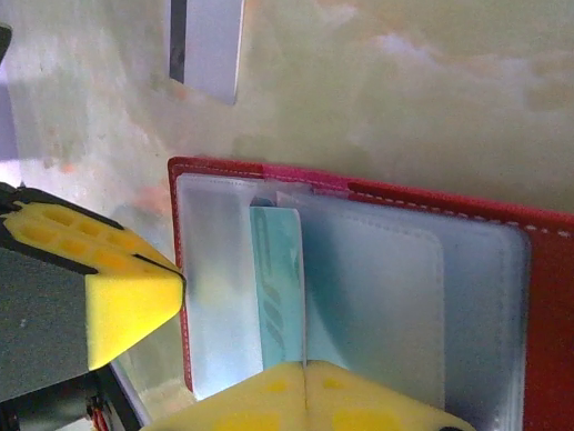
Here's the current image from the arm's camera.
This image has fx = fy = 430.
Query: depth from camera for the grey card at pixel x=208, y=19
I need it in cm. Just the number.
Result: 14.5
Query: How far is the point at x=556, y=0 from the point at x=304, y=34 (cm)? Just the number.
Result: 6.0
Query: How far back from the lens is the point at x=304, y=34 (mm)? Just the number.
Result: 111
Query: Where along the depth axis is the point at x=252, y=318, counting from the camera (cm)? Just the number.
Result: 14.8
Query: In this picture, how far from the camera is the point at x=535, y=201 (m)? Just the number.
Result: 0.074
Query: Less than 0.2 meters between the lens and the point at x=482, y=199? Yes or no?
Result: yes
